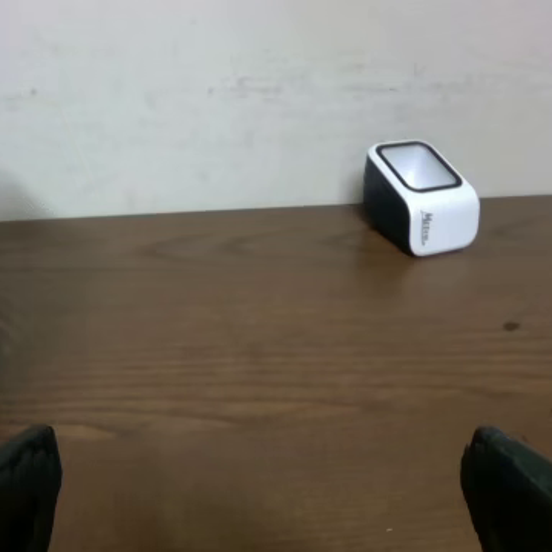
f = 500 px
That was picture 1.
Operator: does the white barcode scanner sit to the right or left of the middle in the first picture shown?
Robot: right
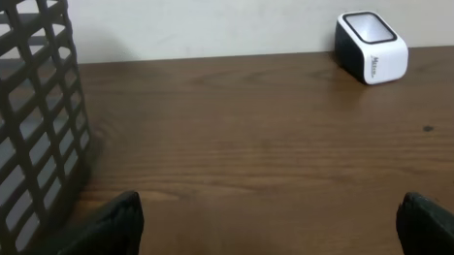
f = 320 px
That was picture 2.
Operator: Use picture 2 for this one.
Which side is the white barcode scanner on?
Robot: right
